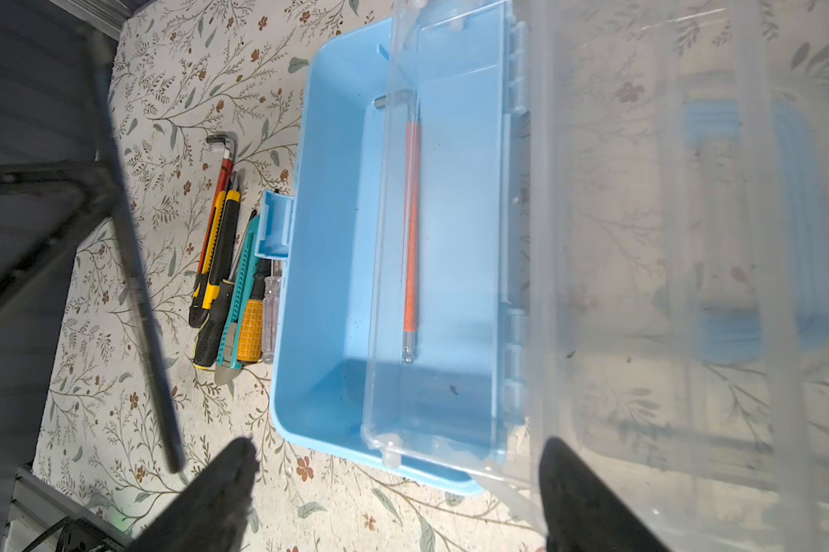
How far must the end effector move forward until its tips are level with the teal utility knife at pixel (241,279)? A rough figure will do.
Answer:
27 centimetres.
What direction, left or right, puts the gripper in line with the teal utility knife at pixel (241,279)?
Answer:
Left.
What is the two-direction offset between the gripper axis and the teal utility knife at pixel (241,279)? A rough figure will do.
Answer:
Left: 16 centimetres, down: 12 centimetres.
